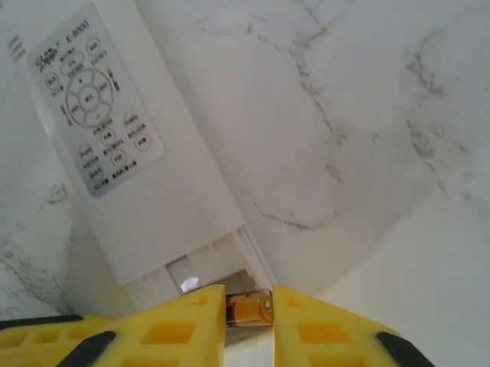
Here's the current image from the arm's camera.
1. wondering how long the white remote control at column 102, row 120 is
roughly 6.1 centimetres
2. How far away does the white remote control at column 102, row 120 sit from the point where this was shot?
roughly 10.5 centimetres
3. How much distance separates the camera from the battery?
roughly 8.8 centimetres
